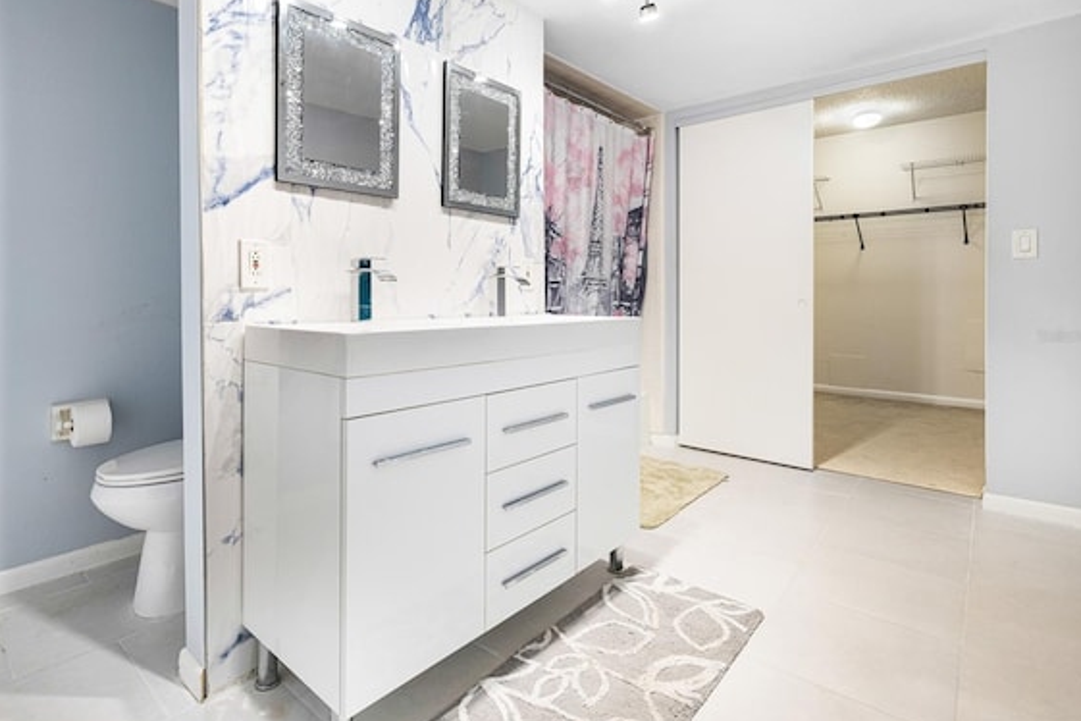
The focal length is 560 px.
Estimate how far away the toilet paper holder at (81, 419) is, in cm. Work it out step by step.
Edges: (49, 423), (112, 423)
True size ≈ 22.9 cm
Size in the image = 112 − 49 = 63 px
Depth = focal length × true size ÷ size in the image = 560 × 22.9 ÷ 63 = 203.6 cm
